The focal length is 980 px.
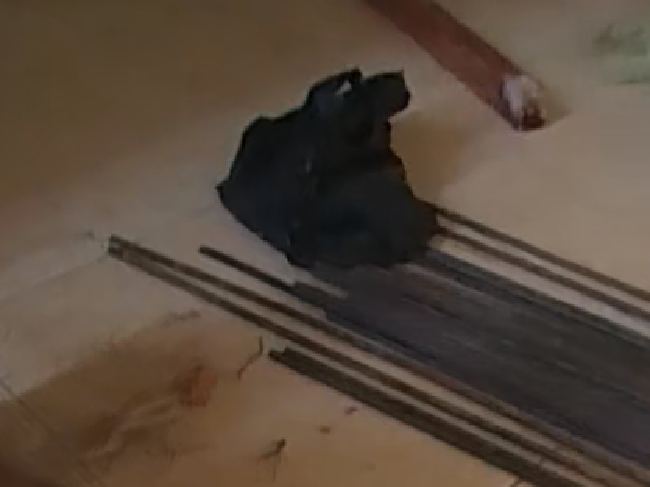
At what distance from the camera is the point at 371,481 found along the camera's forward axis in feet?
2.635

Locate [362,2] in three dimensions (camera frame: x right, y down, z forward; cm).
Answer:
(6.1, -38.5, 158.4)

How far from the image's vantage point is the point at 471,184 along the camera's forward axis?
50.97 inches

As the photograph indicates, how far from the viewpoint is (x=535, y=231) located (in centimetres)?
123.7

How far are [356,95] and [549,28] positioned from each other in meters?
0.718

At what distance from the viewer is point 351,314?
97.3cm

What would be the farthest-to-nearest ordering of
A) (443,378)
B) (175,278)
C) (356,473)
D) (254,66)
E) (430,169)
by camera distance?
1. (254,66)
2. (430,169)
3. (175,278)
4. (443,378)
5. (356,473)

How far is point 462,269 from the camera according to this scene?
3.394 feet

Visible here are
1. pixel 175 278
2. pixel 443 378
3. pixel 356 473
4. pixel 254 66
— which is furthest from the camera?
pixel 254 66

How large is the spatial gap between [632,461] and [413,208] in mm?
383

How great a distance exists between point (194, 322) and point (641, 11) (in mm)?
957

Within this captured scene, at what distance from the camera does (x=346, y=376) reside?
0.905 meters

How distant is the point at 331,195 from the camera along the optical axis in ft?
3.480

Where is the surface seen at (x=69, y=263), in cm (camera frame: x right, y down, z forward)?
(-26.9, 2.1, 105.1)

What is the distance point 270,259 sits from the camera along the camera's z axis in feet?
3.417

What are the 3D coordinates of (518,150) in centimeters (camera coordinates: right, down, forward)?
(25.9, -12.4, 130.2)

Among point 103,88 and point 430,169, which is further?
point 103,88

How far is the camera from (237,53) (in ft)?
5.337

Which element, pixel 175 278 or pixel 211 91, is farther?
pixel 211 91

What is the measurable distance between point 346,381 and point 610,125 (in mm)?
675

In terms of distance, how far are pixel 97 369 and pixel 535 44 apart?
3.528ft

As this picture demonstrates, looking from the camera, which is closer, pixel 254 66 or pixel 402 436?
pixel 402 436

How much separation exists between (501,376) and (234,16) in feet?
3.185
